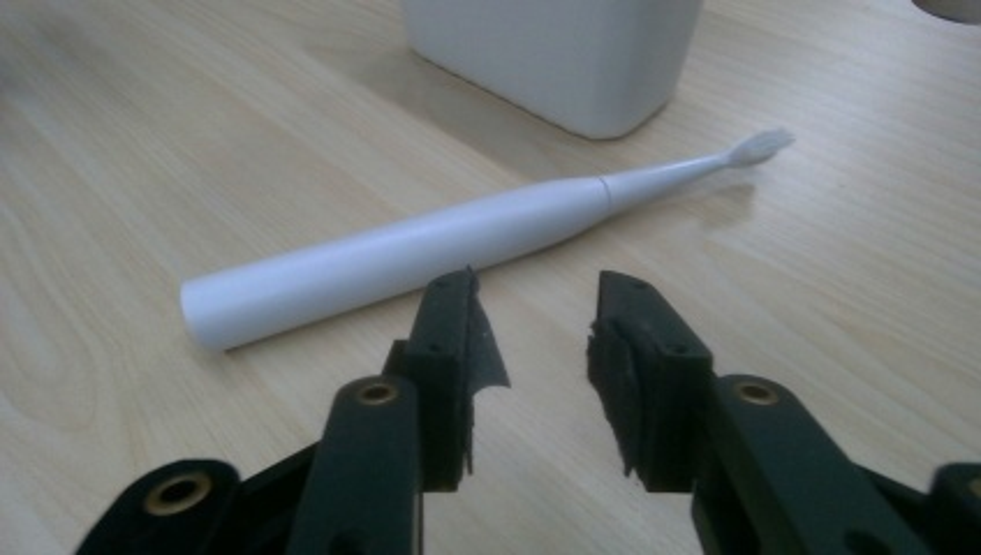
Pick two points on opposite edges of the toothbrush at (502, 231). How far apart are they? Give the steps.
Physical size ~ 23.1 cm
Edges: (186, 320), (771, 156)
Size in pixels = sqrt((771 - 186)**2 + (320 - 156)**2) = 608 px
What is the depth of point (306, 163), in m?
0.23
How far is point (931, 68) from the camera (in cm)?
25.2
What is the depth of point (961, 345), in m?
0.17
